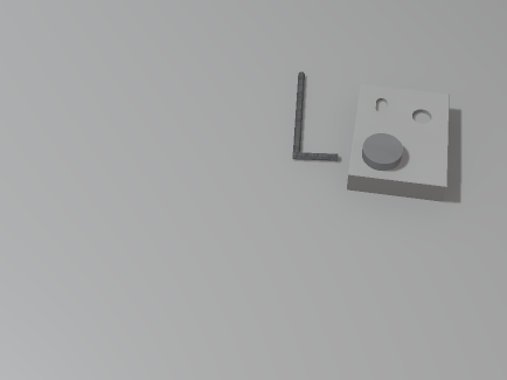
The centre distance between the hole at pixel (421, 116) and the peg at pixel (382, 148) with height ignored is 4.8 cm.
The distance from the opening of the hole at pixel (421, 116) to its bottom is 0.3 cm.
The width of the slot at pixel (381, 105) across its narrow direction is 0.8 cm.
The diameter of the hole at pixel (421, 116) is 1.4 cm.
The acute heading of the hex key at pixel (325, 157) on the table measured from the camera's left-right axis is 85 degrees.
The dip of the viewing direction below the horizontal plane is 53 degrees.
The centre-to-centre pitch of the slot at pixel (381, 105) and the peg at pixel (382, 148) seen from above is 4.7 cm.
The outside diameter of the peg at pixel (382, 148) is 2.7 cm.
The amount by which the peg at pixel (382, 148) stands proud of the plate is 0.8 cm.
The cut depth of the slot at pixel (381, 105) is 0.3 cm.
